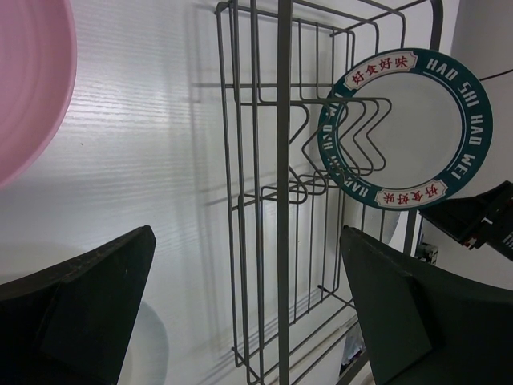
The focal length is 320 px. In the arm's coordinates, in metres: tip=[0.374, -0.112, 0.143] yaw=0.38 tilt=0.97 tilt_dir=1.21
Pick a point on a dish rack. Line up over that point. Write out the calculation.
Dish rack: at (287, 210)
Going straight down, the gripper lands at: (127, 190)
Gap right in the image ~ 0.064 m
Gap up in the image ~ -0.008 m
Image right, in the arm's axes = (cos(yaw), sin(yaw)) = (cos(0.38), sin(0.38)) = (0.929, 0.371)
Image up, in the arm's axes = (-sin(yaw), cos(yaw)) = (-0.371, 0.929)
Move = gap right * image right + gap up * image up = 0.064 * (0.929, 0.371) + (-0.008) * (-0.371, 0.929) = (0.062, 0.016) m
Goal = tip + move = (0.374, -0.112) + (0.062, 0.016) = (0.436, -0.096) m
Length of the move = sqrt(0.062**2 + 0.016**2) = 0.064 m
Lined up before moving (within 0.02 m)? 0.064 >= 0.02, so no
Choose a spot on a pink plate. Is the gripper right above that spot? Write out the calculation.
Pink plate: at (38, 39)
Going straight down, the gripper lands at: (127, 190)
Gap right in the image ~ -0.049 m
Gap up in the image ~ 0.099 m
Image right, in the arm's axes = (cos(yaw), sin(yaw)) = (cos(0.38), sin(0.38)) = (0.929, 0.371)
Image up, in the arm's axes = (-sin(yaw), cos(yaw)) = (-0.371, 0.929)
Move = gap right * image right + gap up * image up = -0.049 * (0.929, 0.371) + 0.099 * (-0.371, 0.929) = (-0.082, 0.074) m
Goal = tip + move = (0.374, -0.112) + (-0.082, 0.074) = (0.292, -0.038) m
Length of the move = sqrt((-0.082)**2 + 0.074**2) = 0.110 m
Lined up (within 0.02 m)? 0.110 >= 0.02, so no
